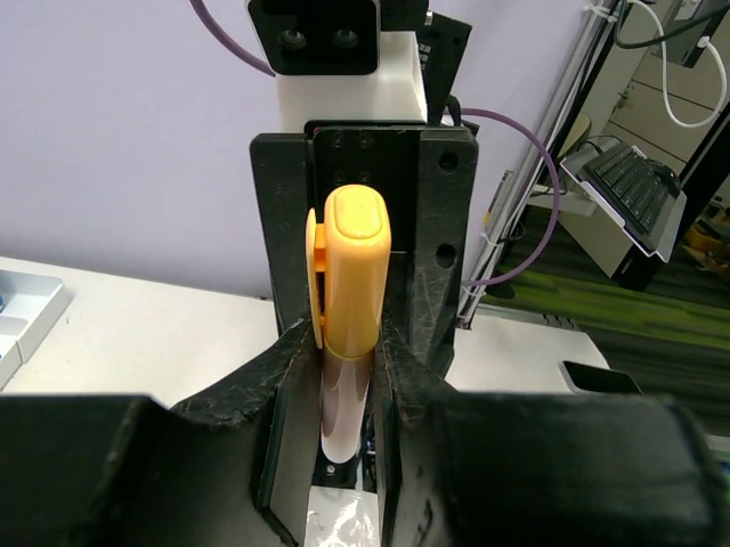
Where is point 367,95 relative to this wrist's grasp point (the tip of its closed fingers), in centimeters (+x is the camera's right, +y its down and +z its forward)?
(0.7, -8.8, 2.5)

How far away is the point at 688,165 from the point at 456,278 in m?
3.405

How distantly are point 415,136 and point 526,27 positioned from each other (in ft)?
1.794

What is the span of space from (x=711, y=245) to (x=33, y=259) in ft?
15.838

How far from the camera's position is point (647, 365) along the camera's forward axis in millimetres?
2433

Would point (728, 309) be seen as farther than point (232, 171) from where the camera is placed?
Yes

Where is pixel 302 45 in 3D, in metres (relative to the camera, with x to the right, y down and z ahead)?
(-0.022, -0.082, 0.156)

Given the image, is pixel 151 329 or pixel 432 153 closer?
pixel 432 153

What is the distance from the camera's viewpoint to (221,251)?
781mm

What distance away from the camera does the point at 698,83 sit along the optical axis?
2735mm

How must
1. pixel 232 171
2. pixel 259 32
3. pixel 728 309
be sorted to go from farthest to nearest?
pixel 728 309
pixel 232 171
pixel 259 32

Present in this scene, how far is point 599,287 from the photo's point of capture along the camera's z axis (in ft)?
10.098

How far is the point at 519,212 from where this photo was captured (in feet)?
2.445

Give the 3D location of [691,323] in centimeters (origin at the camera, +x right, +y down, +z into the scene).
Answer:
(220.6, 30.7, 299.0)

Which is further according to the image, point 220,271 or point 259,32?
point 220,271

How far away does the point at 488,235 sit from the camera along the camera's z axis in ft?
2.533

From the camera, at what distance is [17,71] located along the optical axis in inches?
23.95

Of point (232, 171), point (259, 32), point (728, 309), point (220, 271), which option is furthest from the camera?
point (728, 309)

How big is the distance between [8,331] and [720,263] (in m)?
4.807

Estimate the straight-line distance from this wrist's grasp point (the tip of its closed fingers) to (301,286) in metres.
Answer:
0.027

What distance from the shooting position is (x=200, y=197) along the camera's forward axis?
2.377ft

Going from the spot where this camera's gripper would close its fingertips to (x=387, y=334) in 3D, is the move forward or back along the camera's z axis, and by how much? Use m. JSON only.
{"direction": "back", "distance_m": 0.025}

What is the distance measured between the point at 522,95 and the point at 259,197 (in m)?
0.595

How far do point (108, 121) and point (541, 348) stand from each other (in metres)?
0.837

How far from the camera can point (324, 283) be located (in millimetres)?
110

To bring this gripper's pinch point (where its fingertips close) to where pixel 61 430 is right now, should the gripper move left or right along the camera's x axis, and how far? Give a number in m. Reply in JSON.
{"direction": "left", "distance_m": 0.016}

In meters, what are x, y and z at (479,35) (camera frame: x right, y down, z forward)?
(0.154, -0.325, 0.596)
